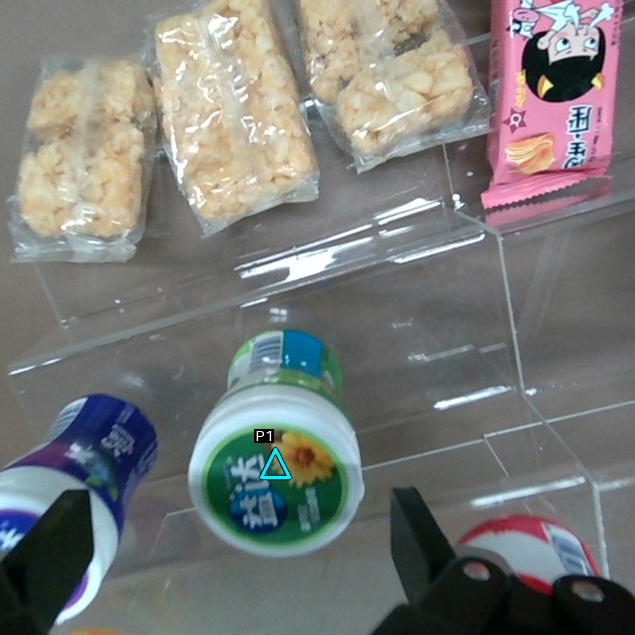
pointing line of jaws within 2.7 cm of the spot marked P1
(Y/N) Y.
